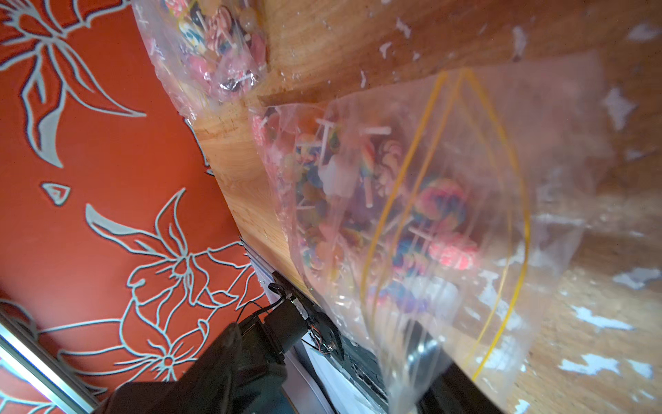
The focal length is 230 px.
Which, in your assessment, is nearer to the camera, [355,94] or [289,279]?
[355,94]

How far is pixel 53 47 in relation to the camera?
412 millimetres

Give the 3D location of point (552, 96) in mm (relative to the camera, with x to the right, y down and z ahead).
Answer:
(70, -30, 71)

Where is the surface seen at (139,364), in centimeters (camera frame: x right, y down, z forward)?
(-44.1, 36.2, 55.3)

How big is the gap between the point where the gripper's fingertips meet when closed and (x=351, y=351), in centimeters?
26.9

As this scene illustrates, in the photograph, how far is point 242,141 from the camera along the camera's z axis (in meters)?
0.302

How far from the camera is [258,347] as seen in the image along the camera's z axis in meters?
0.344

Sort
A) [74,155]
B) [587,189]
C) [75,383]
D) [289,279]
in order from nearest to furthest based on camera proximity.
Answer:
1. [587,189]
2. [289,279]
3. [74,155]
4. [75,383]

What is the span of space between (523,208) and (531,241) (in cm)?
1.4

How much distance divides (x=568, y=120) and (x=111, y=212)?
2.188 feet

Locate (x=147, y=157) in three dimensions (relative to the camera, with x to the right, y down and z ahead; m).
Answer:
(-0.389, -0.090, 0.510)

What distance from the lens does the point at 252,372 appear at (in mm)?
257

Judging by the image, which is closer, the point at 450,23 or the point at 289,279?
the point at 450,23

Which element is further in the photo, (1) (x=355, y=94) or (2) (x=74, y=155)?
(2) (x=74, y=155)

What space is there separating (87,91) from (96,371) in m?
0.549

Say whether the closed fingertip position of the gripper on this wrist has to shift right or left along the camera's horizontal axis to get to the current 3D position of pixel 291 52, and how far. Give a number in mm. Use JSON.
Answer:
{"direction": "left", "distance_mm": 22}

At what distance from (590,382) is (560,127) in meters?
0.103

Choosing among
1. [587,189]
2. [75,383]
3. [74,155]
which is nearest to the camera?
[587,189]

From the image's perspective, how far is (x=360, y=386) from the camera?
0.352m

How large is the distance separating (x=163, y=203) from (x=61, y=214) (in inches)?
6.39

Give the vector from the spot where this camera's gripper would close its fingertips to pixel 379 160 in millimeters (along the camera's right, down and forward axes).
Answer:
(29, -71, 28)

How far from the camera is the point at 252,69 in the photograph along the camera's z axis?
0.565 ft

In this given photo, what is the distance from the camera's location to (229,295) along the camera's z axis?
0.659m

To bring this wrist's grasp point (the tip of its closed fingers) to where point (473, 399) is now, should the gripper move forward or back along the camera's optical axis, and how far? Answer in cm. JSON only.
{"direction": "back", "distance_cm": 3.6}

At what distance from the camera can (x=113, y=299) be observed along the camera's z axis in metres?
0.507

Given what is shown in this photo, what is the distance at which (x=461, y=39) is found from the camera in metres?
0.082

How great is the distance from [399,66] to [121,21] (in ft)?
2.043
